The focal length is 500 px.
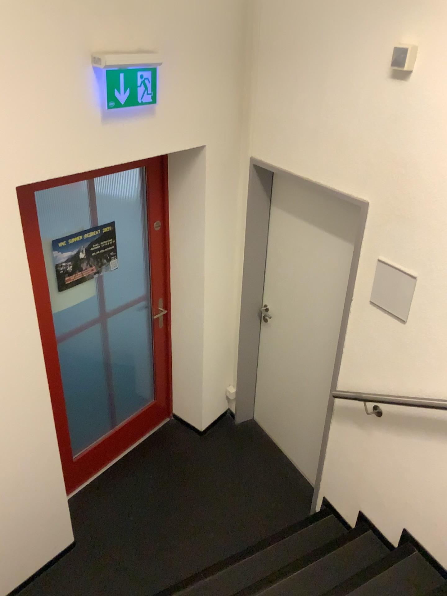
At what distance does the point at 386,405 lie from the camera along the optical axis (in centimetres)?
235

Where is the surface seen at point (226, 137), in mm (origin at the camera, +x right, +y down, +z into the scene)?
(19, -885, 2850)

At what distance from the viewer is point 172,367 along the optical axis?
3605mm

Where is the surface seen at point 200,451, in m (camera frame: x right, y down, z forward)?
(-0.16, 1.15, 3.56)

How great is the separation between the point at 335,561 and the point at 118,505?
1381 mm

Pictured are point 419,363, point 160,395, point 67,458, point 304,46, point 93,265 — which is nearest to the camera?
point 419,363

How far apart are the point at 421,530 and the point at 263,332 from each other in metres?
1.58

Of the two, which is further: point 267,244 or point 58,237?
point 267,244

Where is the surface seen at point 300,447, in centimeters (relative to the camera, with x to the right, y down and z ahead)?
(52, 105, 334)

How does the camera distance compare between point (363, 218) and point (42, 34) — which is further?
point (363, 218)

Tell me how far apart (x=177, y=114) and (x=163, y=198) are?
2.21ft

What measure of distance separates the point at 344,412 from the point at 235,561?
3.28 ft

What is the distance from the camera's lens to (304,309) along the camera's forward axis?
9.91 feet

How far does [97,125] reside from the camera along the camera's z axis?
2115 millimetres

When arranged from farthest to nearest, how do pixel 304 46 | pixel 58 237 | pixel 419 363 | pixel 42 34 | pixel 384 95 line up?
pixel 58 237 > pixel 304 46 > pixel 419 363 > pixel 384 95 > pixel 42 34

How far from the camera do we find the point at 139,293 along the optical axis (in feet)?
13.7

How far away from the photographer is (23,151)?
73.8 inches

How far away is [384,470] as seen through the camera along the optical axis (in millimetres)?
2445

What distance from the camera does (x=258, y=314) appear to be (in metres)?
3.46

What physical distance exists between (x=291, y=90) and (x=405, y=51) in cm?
72

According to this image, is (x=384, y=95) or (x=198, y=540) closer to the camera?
(x=384, y=95)

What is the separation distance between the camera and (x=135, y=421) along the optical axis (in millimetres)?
3660

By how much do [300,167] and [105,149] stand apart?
979 millimetres
